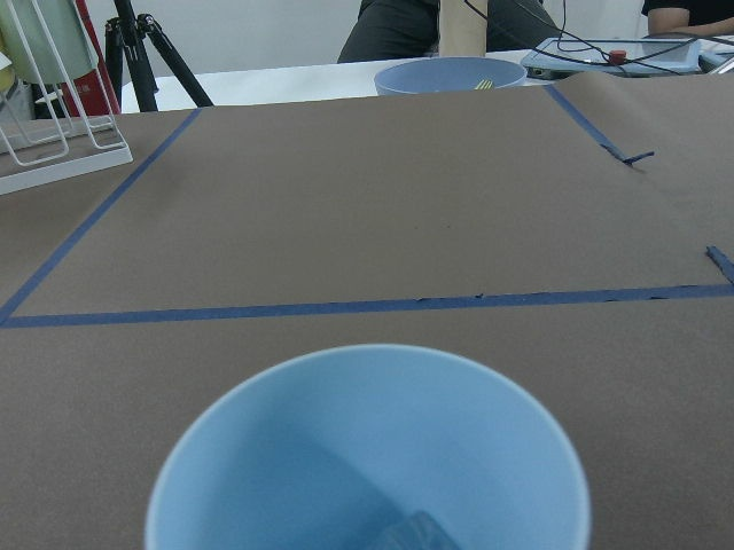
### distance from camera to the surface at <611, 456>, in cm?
approximately 19.8 centimeters

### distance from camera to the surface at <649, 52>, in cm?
approximately 97.3 centimeters

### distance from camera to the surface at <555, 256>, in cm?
approximately 31.3 centimeters

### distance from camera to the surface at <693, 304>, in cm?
approximately 26.7 centimeters

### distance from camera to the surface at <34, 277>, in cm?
approximately 33.7 centimeters

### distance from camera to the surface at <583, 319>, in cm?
approximately 26.4 centimeters

